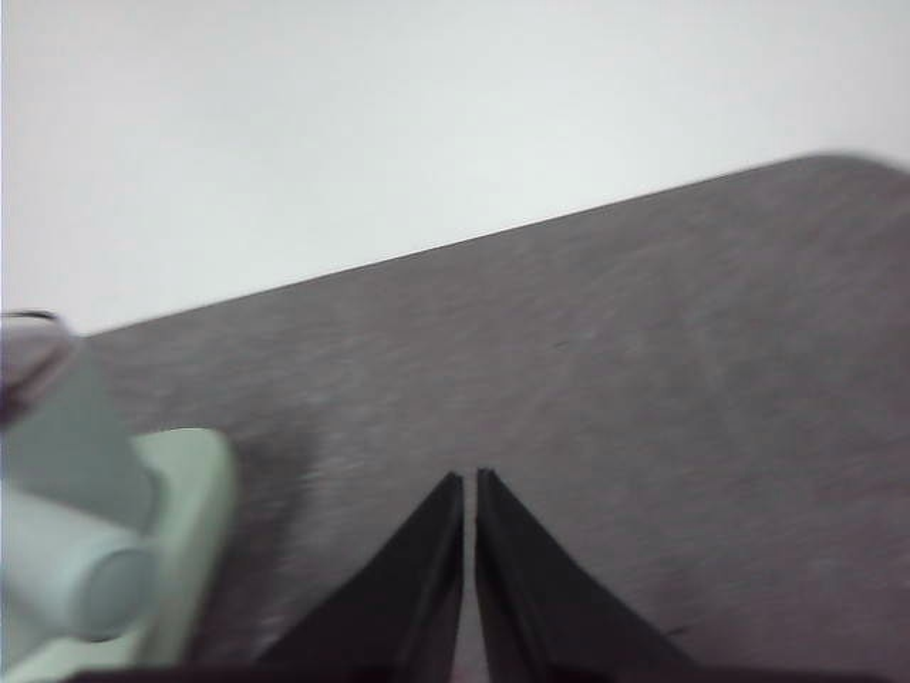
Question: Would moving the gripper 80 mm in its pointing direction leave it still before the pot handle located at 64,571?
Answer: Nope

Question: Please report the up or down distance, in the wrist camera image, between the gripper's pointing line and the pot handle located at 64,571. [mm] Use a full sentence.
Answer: The up/down move of the end effector in its own frame that lines it up with the pot handle located at 64,571 is 53 mm down.

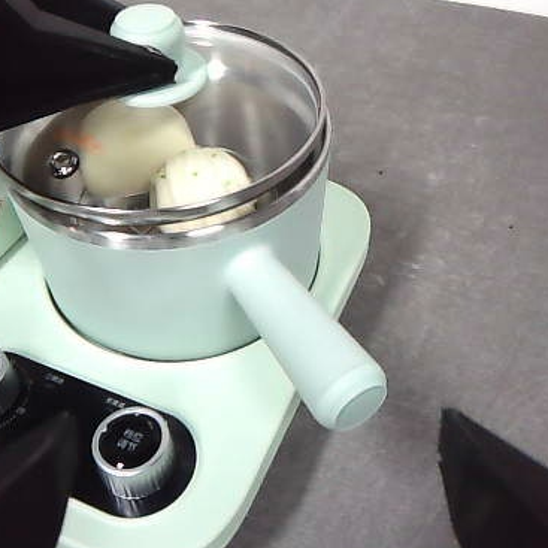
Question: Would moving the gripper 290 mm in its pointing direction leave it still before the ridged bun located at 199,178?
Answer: Nope

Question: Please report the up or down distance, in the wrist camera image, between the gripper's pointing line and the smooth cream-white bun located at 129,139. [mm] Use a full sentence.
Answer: The up/down move of the end effector in its own frame that lines it up with the smooth cream-white bun located at 129,139 is 11 mm up.

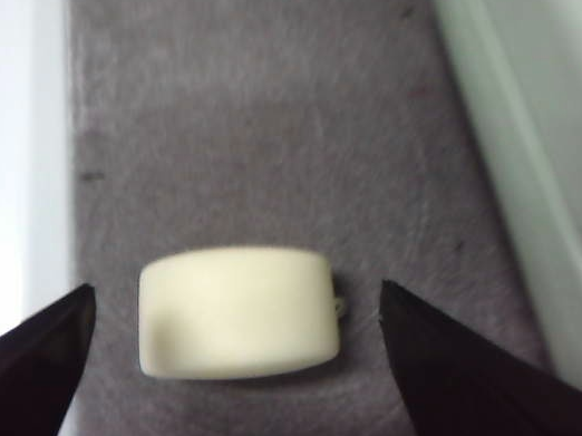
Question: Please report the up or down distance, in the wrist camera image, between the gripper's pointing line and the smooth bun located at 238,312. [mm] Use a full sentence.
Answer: The up/down move of the end effector in its own frame that lines it up with the smooth bun located at 238,312 is 15 mm down.

